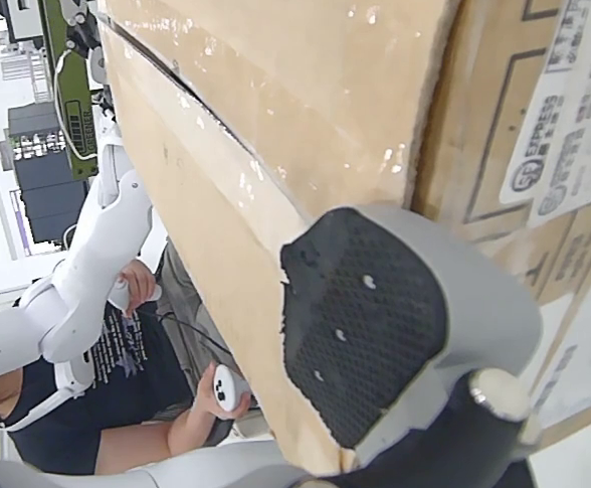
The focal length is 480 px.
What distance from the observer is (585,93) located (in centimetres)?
9.3

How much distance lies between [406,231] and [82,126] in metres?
0.802

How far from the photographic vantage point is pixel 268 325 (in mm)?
181

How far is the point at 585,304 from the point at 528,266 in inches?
1.52

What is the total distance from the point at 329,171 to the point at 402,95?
3.1 cm

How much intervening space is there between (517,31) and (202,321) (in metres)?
0.929

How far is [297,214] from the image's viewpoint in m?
0.134

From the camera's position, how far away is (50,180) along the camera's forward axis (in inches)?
189.29

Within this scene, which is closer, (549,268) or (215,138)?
(549,268)

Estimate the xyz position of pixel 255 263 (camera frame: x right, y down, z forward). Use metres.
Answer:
(-0.015, 0.007, 0.174)

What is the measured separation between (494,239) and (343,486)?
61mm

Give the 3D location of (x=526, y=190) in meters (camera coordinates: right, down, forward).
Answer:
(0.043, -0.010, 0.103)

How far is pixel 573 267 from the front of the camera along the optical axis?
132 millimetres

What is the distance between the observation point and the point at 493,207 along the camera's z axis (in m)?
0.101

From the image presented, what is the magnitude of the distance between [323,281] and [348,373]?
0.017 metres

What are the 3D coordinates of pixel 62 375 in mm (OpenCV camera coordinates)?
(-407, 240, 798)

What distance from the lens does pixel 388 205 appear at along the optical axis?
0.323 feet

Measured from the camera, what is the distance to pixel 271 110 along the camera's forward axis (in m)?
0.128

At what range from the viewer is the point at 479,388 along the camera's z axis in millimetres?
80

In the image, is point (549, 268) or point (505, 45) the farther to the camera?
point (549, 268)

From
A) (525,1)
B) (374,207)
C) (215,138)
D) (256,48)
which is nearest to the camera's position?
(525,1)

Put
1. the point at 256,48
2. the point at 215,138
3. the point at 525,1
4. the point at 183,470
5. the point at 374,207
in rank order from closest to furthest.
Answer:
the point at 525,1 < the point at 374,207 < the point at 256,48 < the point at 215,138 < the point at 183,470
